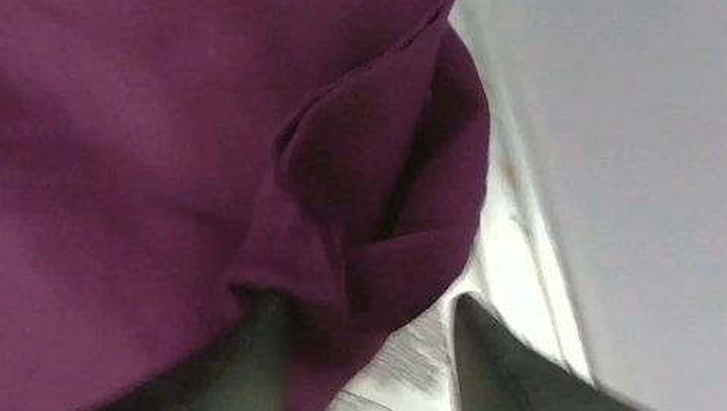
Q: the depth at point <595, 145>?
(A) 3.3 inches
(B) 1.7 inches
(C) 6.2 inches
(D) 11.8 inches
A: D
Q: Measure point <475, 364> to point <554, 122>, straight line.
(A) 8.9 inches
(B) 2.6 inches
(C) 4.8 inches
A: A
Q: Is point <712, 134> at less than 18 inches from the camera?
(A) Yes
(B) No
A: A
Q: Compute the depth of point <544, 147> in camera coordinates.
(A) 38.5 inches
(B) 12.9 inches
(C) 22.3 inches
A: B
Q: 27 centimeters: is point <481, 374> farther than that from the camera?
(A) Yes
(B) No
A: B
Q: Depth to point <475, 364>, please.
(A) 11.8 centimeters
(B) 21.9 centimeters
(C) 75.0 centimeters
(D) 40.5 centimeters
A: A
